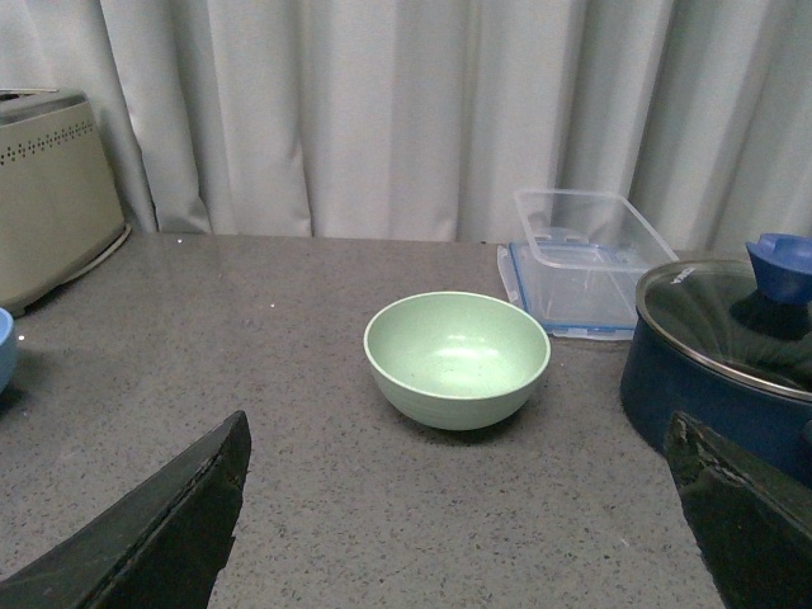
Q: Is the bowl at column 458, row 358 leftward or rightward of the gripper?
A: right
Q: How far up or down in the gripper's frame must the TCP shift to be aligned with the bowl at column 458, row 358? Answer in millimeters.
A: down: 178 millimeters
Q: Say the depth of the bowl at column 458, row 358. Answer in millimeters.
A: ~427 millimeters
